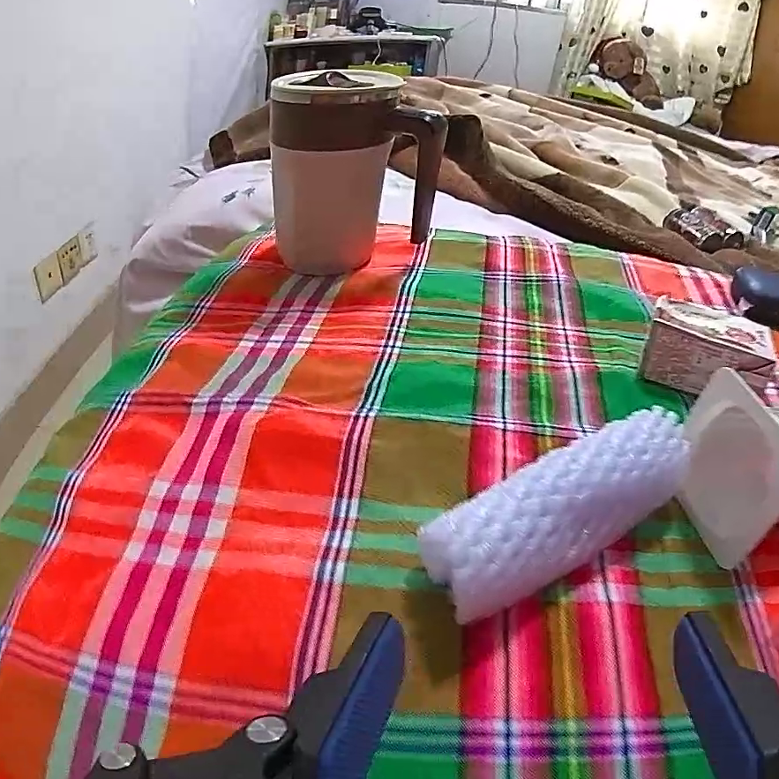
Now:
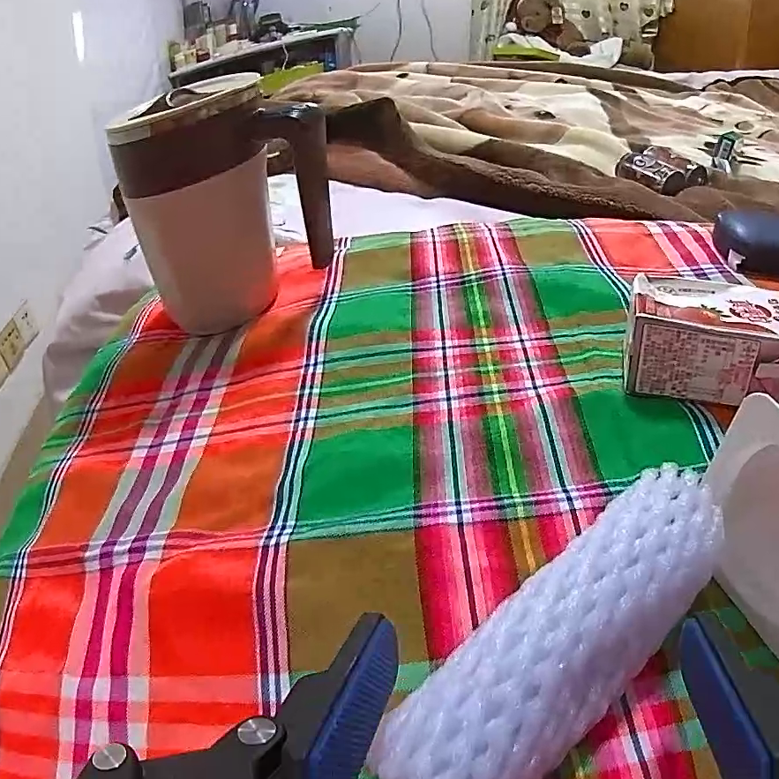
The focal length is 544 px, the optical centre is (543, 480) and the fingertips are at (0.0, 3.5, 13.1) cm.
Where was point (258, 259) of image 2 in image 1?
[366, 225]
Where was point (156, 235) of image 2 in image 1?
[291, 183]
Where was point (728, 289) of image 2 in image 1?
[727, 318]
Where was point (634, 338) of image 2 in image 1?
[649, 338]
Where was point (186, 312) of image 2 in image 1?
[295, 253]
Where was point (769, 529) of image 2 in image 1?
[725, 470]
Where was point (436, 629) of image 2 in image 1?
[475, 484]
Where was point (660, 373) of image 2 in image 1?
[664, 366]
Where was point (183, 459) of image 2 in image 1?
[287, 354]
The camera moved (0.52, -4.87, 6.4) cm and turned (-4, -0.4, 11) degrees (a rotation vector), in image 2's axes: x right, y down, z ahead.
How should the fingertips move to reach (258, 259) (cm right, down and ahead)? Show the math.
Same point in image 1: (366, 225)
Lens distortion: too large to triangulate
Depth ≈ 24.6 cm
Right of the camera ≈ -15.3 cm
Down from the camera ≈ -11.9 cm
Offset = (right, down, depth) − fingertips = (-15.3, -11.9, 24.6) − (0.0, 3.5, 13.1) = (-15.3, -15.4, 11.5) cm
Would the fingertips close on that exact spot? no
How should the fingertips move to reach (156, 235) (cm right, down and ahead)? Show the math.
Same point in image 1: (291, 183)
Lens distortion: too large to triangulate
Depth ≈ 20.0 cm
Right of the camera ≈ -19.4 cm
Down from the camera ≈ -12.3 cm
Offset = (right, down, depth) − fingertips = (-19.4, -12.3, 20.0) − (0.0, 3.5, 13.1) = (-19.4, -15.8, 6.9) cm
Would the fingertips close on that exact spot? no
